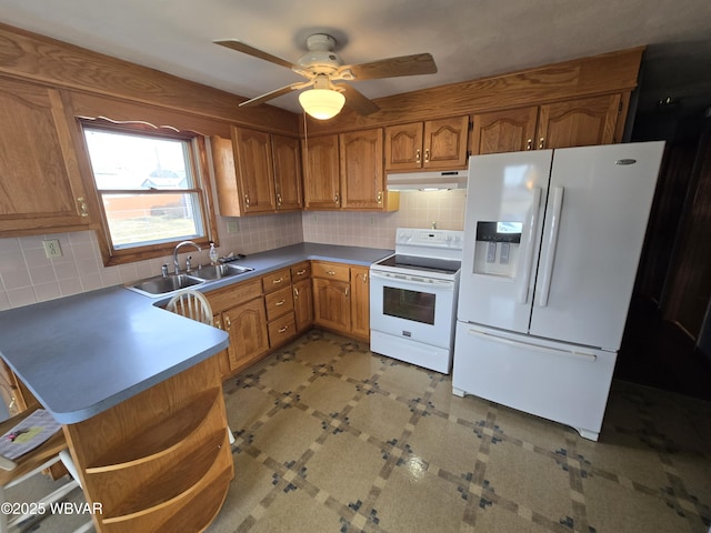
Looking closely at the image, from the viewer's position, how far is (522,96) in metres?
2.06

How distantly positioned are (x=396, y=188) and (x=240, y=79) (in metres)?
1.44

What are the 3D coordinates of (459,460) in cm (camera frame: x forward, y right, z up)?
(170, 61, -113)

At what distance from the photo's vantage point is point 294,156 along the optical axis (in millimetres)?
3160

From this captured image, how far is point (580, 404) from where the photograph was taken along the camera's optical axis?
1.81m

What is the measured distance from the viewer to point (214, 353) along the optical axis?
1.23m

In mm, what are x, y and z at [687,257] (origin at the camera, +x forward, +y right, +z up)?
(3227, 3678, 105)

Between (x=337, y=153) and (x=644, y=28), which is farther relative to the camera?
(x=337, y=153)

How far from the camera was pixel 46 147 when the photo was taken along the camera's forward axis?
1617mm

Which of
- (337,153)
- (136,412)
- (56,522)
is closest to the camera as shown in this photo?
(136,412)

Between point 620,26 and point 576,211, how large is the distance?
3.08 ft

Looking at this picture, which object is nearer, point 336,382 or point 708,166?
point 336,382

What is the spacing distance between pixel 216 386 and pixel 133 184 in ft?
5.88

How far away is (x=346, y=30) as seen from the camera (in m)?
1.49

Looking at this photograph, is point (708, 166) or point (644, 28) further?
point (708, 166)

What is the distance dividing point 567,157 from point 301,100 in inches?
57.5

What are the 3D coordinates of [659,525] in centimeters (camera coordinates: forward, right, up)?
(135, 141, -121)

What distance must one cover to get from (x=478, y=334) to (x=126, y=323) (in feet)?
6.97

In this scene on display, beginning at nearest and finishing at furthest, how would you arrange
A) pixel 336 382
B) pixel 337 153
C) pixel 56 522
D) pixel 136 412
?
1. pixel 136 412
2. pixel 56 522
3. pixel 336 382
4. pixel 337 153

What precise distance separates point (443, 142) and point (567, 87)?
0.85 metres

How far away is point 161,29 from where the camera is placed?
4.87 feet

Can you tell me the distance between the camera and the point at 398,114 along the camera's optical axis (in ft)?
8.40

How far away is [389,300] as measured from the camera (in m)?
2.59
